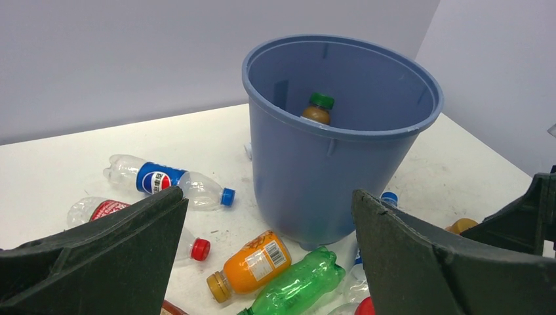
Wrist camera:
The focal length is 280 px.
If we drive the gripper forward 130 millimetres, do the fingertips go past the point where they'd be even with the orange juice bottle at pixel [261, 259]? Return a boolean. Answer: true
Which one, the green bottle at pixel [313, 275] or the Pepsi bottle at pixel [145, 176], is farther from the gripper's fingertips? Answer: the Pepsi bottle
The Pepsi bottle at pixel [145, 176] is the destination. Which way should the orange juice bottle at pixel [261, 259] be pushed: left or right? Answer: left
